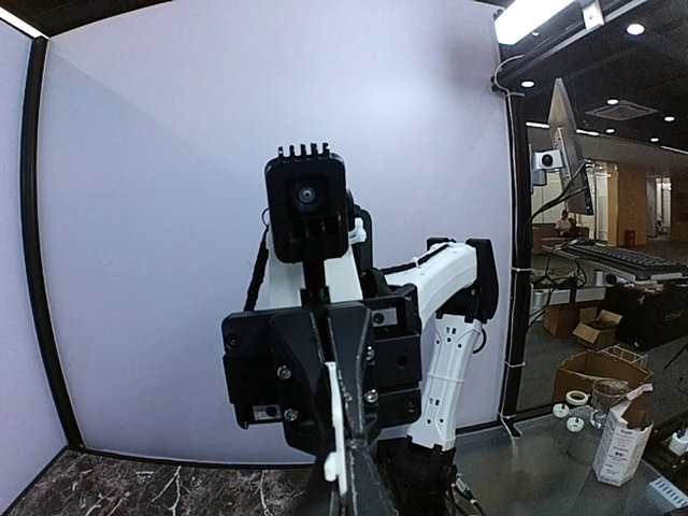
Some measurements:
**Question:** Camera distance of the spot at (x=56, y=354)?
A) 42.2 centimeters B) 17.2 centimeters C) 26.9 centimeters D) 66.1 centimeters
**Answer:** D

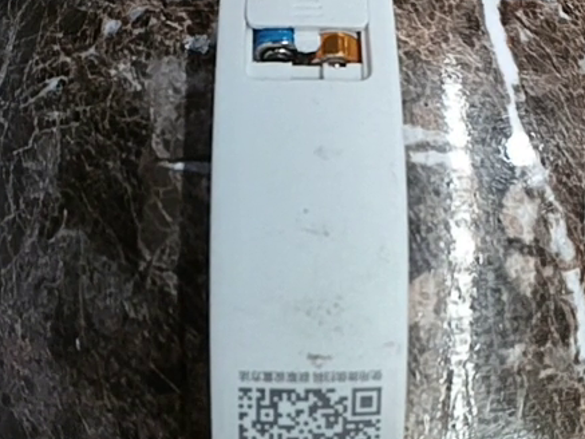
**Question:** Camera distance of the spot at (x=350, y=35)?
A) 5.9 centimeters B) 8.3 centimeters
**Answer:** B

